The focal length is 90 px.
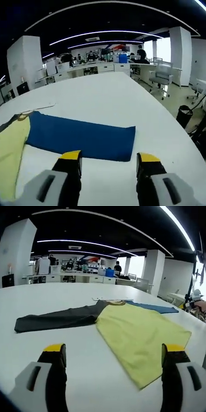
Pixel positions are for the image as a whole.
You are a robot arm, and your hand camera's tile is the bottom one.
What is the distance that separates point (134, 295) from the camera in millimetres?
739

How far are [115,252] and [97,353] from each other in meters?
6.800

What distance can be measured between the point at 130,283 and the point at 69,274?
202.7 cm

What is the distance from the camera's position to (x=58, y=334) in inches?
8.92

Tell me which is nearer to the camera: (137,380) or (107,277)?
(137,380)

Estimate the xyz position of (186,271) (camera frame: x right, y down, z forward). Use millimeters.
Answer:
(4042, -1850, 2746)

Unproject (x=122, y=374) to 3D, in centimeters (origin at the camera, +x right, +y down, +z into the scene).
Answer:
(3.5, 12.9, 14.2)

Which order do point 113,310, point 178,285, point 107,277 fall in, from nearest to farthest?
1. point 113,310
2. point 107,277
3. point 178,285

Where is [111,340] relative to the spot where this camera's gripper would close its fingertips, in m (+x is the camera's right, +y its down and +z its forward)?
(0.011, 0.037, 0.110)

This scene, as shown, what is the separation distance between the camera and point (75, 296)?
0.542 m

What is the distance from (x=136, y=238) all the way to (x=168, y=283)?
9.359ft

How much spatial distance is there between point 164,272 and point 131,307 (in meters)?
5.169

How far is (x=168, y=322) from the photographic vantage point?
0.353 meters

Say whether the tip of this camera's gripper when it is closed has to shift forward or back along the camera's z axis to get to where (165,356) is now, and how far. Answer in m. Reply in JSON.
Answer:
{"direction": "back", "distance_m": 0.058}

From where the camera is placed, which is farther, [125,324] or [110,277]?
[110,277]

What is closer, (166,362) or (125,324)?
(166,362)

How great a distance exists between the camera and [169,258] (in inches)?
135.91

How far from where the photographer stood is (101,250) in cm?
537.0

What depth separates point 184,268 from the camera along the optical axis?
279.7cm

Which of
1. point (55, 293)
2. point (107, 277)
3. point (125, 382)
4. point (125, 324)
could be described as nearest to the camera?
point (125, 382)

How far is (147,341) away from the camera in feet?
0.768

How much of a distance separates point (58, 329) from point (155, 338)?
1.001ft

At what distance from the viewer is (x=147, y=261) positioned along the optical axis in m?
3.725

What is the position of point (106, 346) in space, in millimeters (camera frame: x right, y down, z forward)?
(7, 93, 215)

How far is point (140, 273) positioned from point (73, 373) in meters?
5.692

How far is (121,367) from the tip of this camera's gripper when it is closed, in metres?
0.085

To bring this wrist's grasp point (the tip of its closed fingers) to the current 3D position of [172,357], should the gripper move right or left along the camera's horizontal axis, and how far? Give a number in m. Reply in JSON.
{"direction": "right", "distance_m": 0.055}
